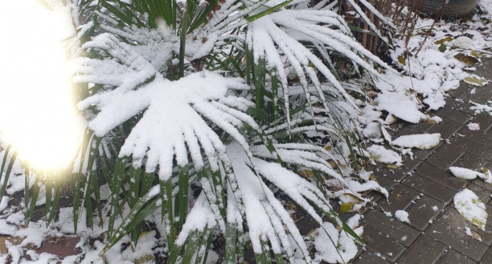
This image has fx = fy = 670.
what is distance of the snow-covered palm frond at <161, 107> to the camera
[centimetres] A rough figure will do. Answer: 184 centimetres
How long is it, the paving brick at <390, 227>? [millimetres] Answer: 184 millimetres
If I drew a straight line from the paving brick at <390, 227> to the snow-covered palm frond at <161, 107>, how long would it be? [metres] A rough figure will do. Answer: 0.86 metres
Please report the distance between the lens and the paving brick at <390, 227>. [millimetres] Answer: 2179 millimetres
